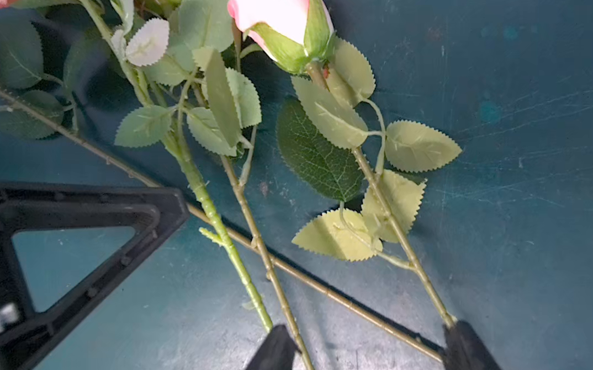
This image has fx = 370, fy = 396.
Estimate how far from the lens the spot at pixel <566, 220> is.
7.3 in.

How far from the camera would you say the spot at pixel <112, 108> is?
10.6 in.

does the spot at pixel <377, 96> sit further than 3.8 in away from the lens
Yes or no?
Yes.

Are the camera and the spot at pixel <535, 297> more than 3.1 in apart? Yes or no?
Yes.

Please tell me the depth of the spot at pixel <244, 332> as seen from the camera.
9.4 in.

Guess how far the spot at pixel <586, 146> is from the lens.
7.2 in.

